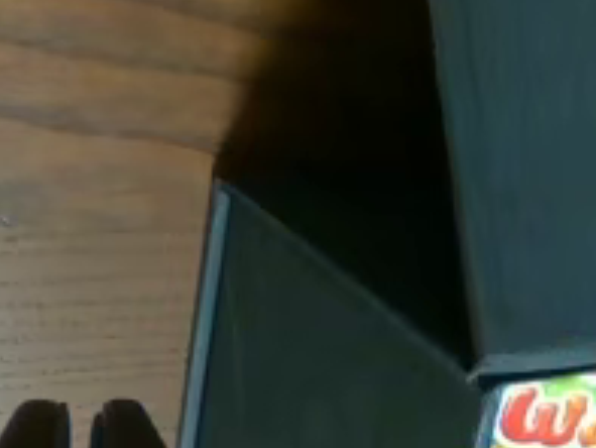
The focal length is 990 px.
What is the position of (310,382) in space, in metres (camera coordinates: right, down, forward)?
(0.001, 0.027, 0.182)

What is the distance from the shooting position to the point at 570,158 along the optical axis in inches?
5.94

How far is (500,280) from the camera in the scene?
0.468ft

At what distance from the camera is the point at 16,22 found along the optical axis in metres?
0.171

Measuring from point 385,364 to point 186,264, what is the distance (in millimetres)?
63

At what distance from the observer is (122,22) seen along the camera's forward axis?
0.182 m

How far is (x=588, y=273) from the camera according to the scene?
0.151 m

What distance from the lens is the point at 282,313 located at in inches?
7.39

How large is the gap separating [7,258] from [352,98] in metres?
0.080

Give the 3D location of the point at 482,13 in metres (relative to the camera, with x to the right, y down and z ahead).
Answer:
(0.025, -0.030, 0.145)

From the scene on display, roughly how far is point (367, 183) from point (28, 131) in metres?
0.072

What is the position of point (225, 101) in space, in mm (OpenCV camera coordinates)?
(-15, -25, 200)

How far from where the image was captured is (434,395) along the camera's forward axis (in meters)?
0.153

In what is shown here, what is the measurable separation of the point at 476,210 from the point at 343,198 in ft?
0.206

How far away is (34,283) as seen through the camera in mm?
195

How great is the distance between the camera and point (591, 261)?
151mm

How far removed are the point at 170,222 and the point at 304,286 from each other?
1.51 inches
